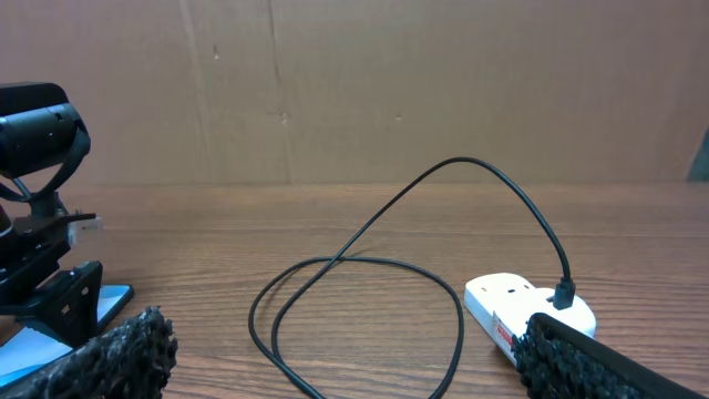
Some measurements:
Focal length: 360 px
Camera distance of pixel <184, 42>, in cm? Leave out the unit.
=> 57.1
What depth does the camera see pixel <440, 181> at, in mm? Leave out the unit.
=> 628
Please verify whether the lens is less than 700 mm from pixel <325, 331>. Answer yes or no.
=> Yes.
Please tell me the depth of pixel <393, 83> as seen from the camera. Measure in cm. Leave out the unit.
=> 56.6
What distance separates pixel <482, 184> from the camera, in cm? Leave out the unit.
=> 60.8
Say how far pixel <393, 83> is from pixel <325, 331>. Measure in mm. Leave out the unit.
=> 395
